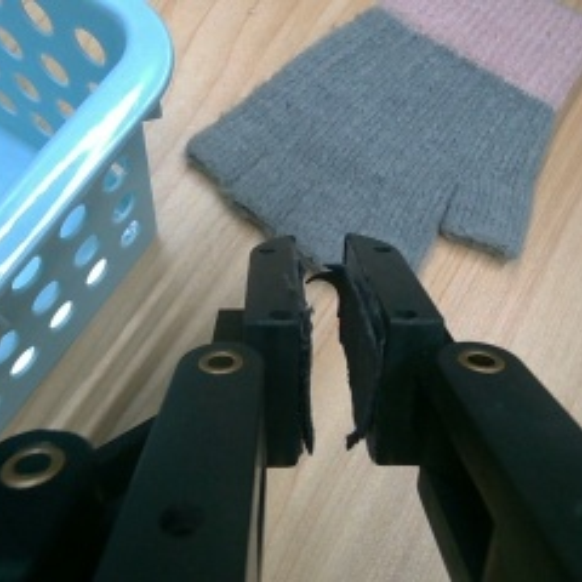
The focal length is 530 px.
Input: Which of the knitted sock near (384, 129) or the pink cuff sits with a smaller gap to the image's lower border?
Output: the knitted sock
Input: If the pink cuff is tapped gently on its left side as the camera sees it, so it shifts a bit, are the knitted sock near (384, 129) and the pink cuff further apart or closer together afterwards?
Output: further apart
Input: Which way should I slide the crop box to centre the knitted sock near (384, 129), right or left?
Output: right
Input: If the gripper is at the image centre, which way, right or left, must it move in the image to get away from the pink cuff?
Output: left
Input: In top-left-origin pixel coordinates, is the y of the knitted sock near (384, 129) minus the y of the pink cuff positive or negative?
Output: positive
